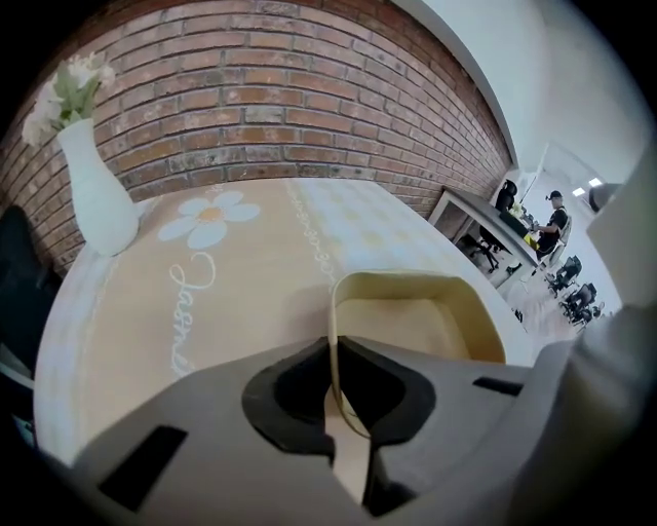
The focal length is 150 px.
How far apart are the surface at column 262, row 258 and the container seen at column 411, row 324 in real space, point to point? Give it in millimetres. Format: JSON
Answer: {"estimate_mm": 183}
I'd like to know the distance between the surface at column 395, row 185 and the surface at column 199, row 339. Give it in millimetres. Format: JSON
Answer: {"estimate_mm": 931}
How far is the container seen at column 411, row 324 from where the picture was taken? Give it in millimetres. Format: JSON
Answer: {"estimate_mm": 147}
Determine whether the surface at column 422, row 256 is positioned at a distance of less than 180 millimeters from the camera. Format: JSON
Answer: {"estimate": false}
Along the viewing direction, how far away is the surface at column 199, row 339? Give it in millimetres. Format: JSON
Answer: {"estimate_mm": 102}
How far back from the lens is the surface at column 370, row 173? Give it in millimetres. Format: JSON
Answer: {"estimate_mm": 639}
What's the difference between how far the surface at column 395, row 185 is and how far the surface at column 288, row 230 is from the camera? Give it in millimetres. Format: JSON
Answer: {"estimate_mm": 530}
